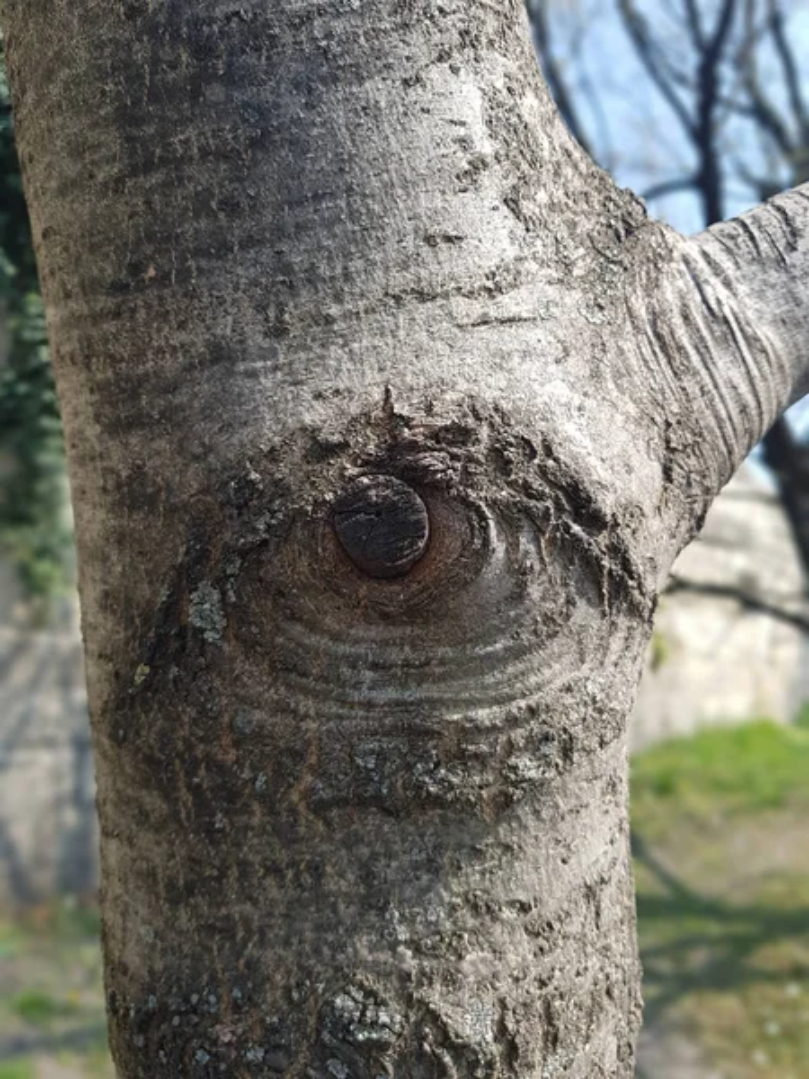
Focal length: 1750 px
Query: Along the viewing direction, how far away is the tree eye knot at column 382, row 526?
A. 62.0 cm
B. 225.8 cm
C. 431.2 cm
D. 118.3 cm
Result: A
Query: How far does the tree eye knot at column 382, row 526 sit from the spot at pixel column 414, row 526? I need it in cm.
Result: 1.2 cm
Query: Measure the spot at pixel column 486, row 508 to the spot at pixel column 130, row 22, straight line.
A. 12.9 cm
B. 21.8 cm
Result: B
Query: Give me the depth of the spot at pixel column 486, row 508.
A. 17.8 cm
B. 9.5 cm
C. 33.5 cm
D. 62.9 cm
Result: D
Query: What is the distance between the camera and the spot at pixel column 130, row 22?
A. 301.9 cm
B. 63.4 cm
C. 659.0 cm
D. 138.3 cm
Result: B
Query: If I'm looking through this camera, how far away is the spot at pixel column 414, row 526?
A. 62.1 cm
B. 30.6 cm
Result: A
Query: What depth would a depth sensor at the camera report for the spot at pixel column 195, row 414?
A. 40.5 cm
B. 62.9 cm
Result: B
